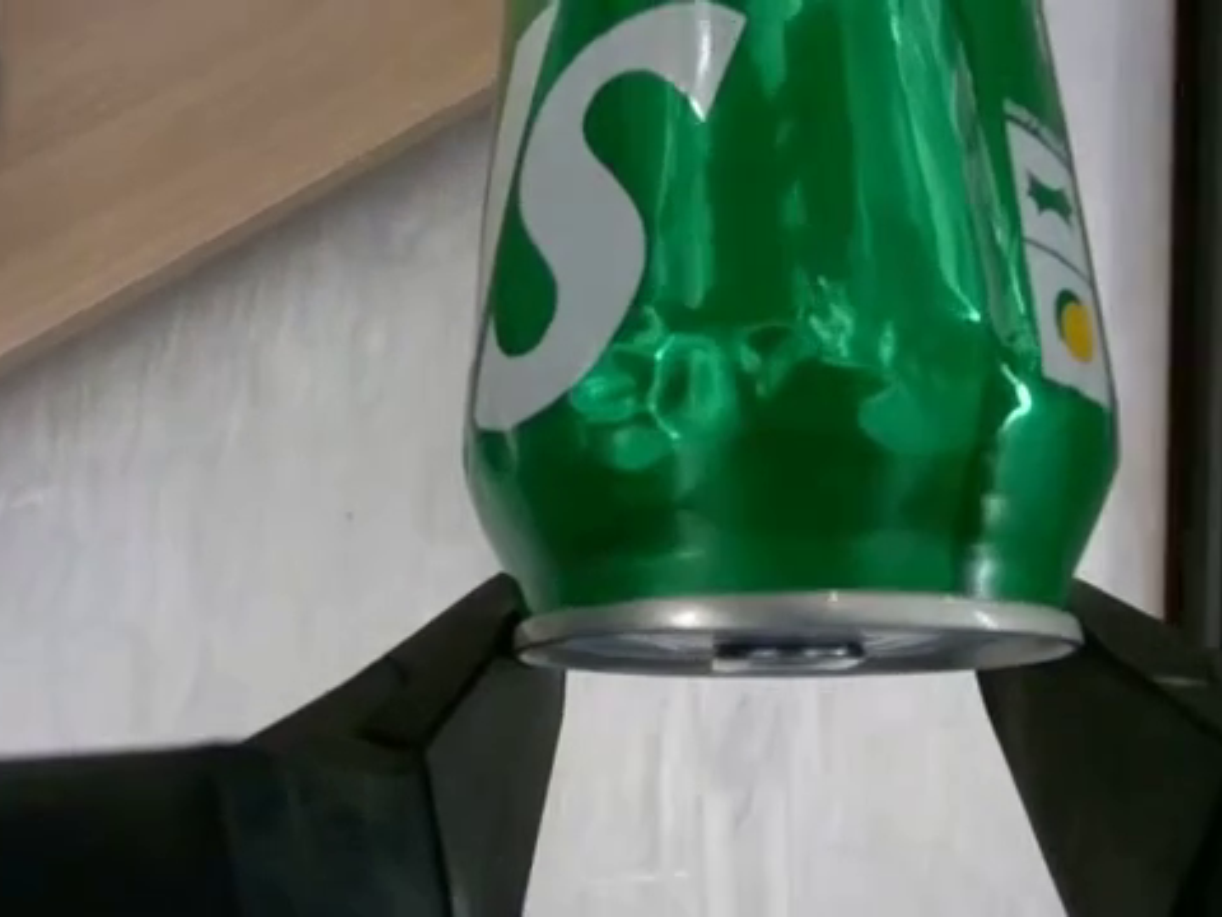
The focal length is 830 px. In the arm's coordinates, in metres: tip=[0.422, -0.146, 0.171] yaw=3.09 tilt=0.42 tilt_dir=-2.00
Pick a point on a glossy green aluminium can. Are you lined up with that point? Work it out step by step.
Glossy green aluminium can: at (787, 332)
Spot straight below the gripper: (772, 598)
Gap right in the image ~ -0.008 m
Gap up in the image ~ 0.029 m
Image right, in the arm's axes = (cos(yaw), sin(yaw)) = (cos(3.09), sin(3.09)) = (-0.999, 0.052)
Image up, in the arm's axes = (-sin(yaw), cos(yaw)) = (-0.052, -0.999)
Move = gap right * image right + gap up * image up = -0.008 * (-0.999, 0.052) + 0.029 * (-0.052, -0.999) = (0.006, -0.029) m
Goal = tip + move = (0.422, -0.146) + (0.006, -0.029) = (0.428, -0.175) m
Distance to move = sqrt(0.006**2 + (-0.029)**2) = 0.030 m
Lined up (within 0.02 m)? 0.030 >= 0.02, so no
